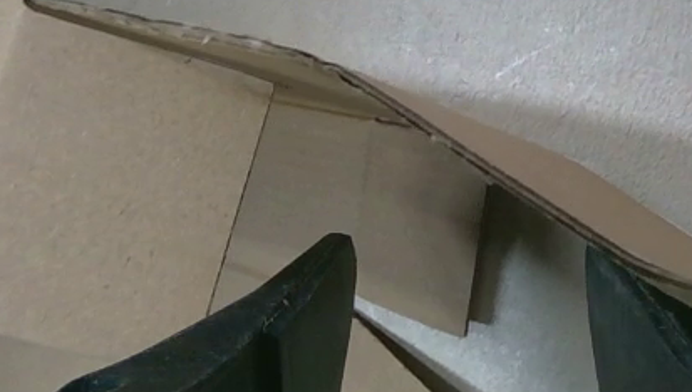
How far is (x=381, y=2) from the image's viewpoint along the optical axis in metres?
0.187

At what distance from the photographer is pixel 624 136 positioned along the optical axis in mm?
150

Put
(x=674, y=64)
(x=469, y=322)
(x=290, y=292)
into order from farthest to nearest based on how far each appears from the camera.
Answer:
(x=469, y=322)
(x=674, y=64)
(x=290, y=292)

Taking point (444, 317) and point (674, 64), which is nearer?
point (674, 64)

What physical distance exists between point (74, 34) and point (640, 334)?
95mm

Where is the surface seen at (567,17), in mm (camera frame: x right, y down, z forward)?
(50, -40, 157)

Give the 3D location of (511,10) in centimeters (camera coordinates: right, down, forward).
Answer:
(3.9, -4.3, 16.5)

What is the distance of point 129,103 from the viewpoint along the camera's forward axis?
0.122 metres

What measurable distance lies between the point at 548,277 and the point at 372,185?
5.2cm

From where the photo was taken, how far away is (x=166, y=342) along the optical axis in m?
0.097

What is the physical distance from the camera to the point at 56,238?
12.0 cm

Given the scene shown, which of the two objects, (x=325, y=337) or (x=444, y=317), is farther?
(x=444, y=317)

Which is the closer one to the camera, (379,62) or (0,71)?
(0,71)

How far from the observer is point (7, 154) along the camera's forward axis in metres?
0.119

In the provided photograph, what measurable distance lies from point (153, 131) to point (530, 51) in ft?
0.280

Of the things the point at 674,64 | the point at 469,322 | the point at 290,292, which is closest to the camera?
the point at 290,292

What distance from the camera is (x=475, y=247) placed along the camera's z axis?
0.570 ft

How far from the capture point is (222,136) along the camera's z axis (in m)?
0.127

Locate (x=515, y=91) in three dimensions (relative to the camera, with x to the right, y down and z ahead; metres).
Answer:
(0.040, -0.024, 0.165)

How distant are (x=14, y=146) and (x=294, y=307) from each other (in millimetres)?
50

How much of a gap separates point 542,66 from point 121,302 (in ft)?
0.326

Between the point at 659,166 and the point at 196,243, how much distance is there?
0.093 meters

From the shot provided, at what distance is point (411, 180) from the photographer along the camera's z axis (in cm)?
18.2
